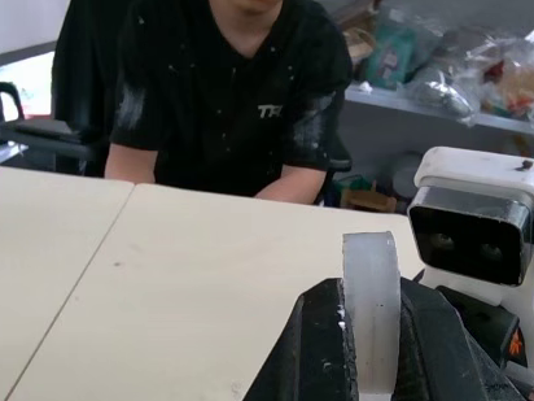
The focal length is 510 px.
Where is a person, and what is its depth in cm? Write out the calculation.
Location: (228, 73)
Endpoints: (120, 52), (351, 79)
Span in the image = √((351 - 120)² + (79 - 52)²) = 233 px
True span ≈ 39.5 cm
Depth = focal length × true span / span in the image = 510 × 39.5 / 233 = 86.5 cm
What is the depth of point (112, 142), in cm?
87.5
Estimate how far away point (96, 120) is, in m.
1.176
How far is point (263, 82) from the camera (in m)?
0.861
